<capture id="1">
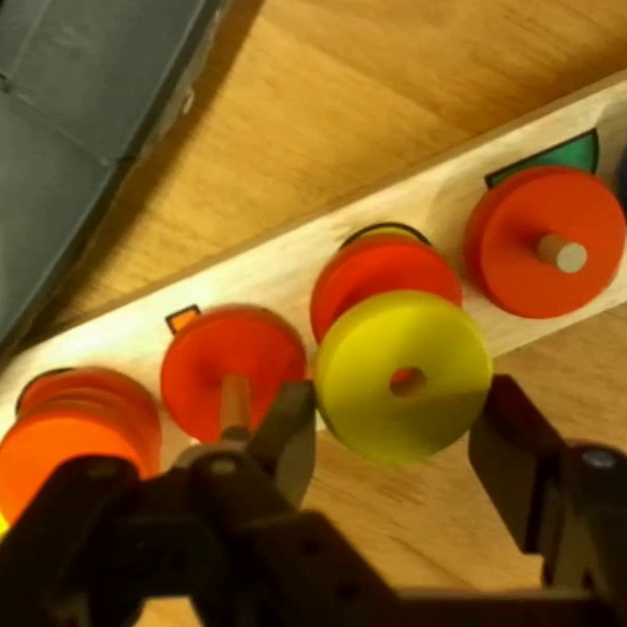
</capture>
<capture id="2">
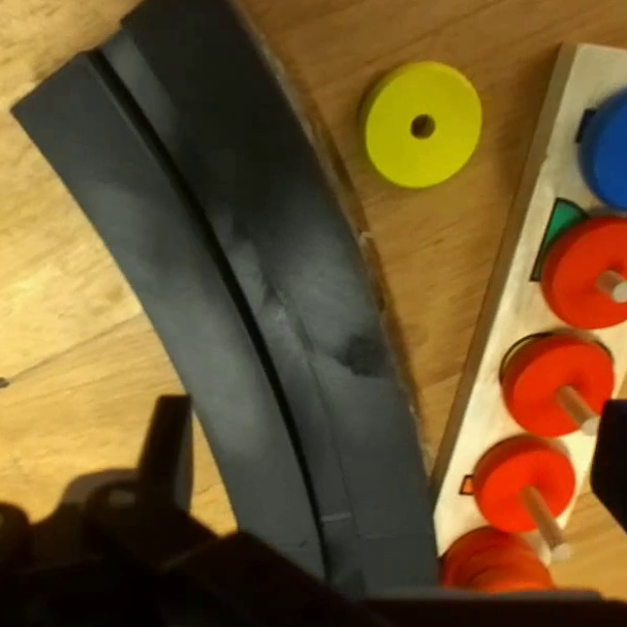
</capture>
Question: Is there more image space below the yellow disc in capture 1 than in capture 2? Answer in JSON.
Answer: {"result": "no"}

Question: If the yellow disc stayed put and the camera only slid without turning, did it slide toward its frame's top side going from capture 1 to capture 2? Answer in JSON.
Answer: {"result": "no"}

